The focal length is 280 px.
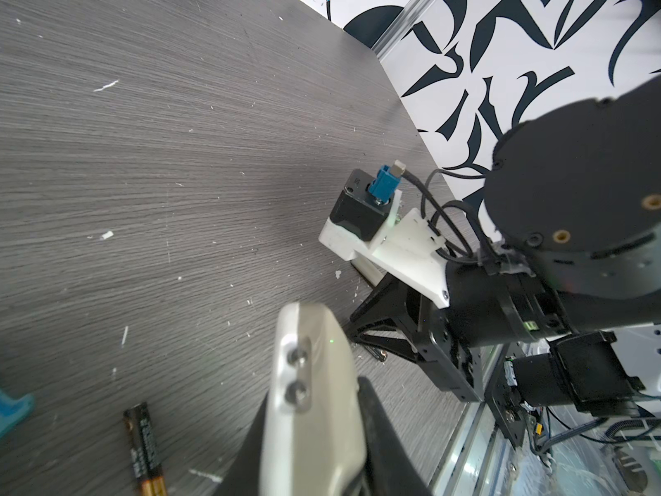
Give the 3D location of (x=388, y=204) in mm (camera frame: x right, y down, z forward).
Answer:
(37, -27, 181)

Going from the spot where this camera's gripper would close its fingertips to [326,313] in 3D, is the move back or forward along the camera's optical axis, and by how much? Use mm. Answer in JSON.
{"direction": "back", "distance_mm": 19}

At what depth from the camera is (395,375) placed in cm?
28.6

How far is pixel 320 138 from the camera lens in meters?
0.376

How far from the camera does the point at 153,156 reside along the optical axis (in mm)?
199

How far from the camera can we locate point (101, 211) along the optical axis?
0.163 meters

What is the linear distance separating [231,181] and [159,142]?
0.199ft

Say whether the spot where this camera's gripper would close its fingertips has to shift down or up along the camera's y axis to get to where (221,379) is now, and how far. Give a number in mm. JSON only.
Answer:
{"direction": "down", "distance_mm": 30}

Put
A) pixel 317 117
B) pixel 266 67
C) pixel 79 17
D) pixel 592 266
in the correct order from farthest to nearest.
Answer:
1. pixel 317 117
2. pixel 266 67
3. pixel 79 17
4. pixel 592 266

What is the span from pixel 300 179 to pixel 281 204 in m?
0.049

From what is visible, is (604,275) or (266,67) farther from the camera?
(266,67)

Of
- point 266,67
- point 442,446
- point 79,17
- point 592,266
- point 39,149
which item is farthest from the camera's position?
point 266,67

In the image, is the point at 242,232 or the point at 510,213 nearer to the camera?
the point at 510,213

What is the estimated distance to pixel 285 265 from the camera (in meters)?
0.246

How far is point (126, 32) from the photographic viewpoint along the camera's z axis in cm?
22.5

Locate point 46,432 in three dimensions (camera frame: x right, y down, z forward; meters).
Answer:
(-0.124, 0.075, 0.118)

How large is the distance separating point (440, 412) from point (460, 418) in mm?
40

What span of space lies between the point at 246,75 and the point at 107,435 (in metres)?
0.333

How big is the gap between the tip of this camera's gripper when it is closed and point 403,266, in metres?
0.106

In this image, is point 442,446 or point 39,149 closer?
point 39,149

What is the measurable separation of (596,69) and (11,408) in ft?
2.880

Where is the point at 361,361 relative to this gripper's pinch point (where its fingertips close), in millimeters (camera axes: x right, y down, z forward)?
(34, 50, 167)

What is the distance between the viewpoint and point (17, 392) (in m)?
0.116

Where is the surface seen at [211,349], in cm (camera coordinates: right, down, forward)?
(-7.7, 6.1, 17.7)

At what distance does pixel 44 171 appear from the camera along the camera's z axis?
0.151m

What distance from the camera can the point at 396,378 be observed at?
0.286 m

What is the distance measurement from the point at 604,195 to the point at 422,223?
128mm
